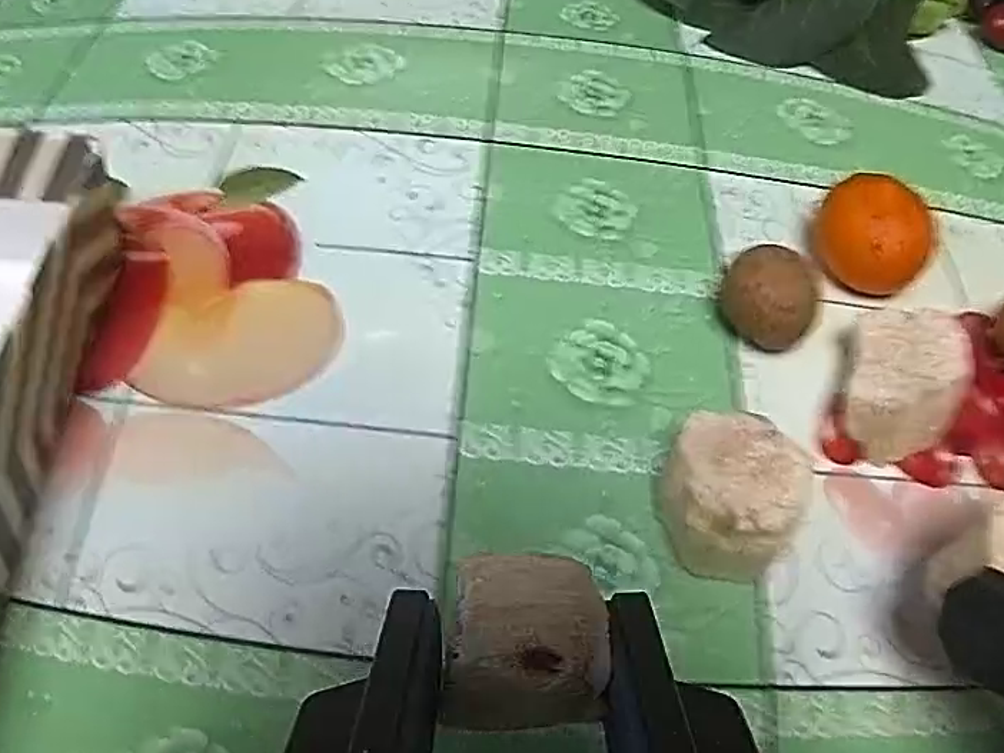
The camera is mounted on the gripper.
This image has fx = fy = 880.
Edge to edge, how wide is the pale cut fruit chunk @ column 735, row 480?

Approx. 2.7 cm.

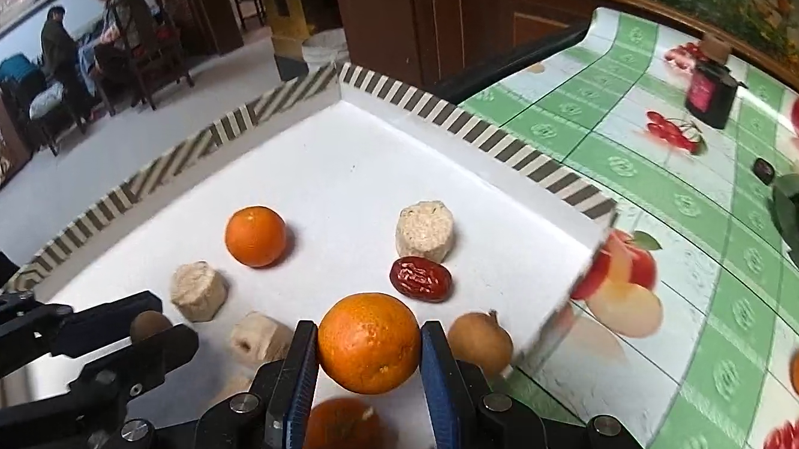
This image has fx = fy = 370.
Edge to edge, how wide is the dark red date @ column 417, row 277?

Approx. 1.9 cm.

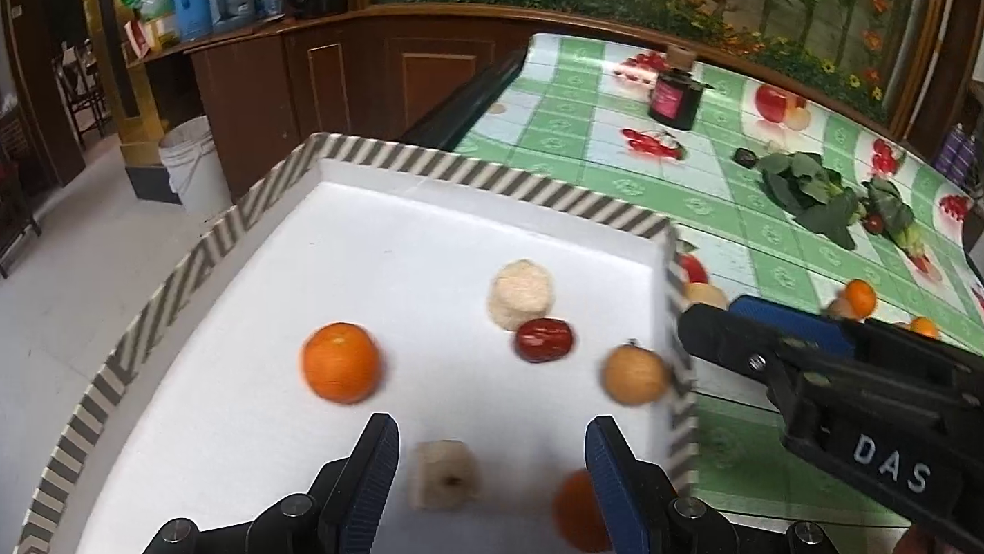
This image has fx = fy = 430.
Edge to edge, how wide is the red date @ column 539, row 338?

Approx. 1.9 cm.

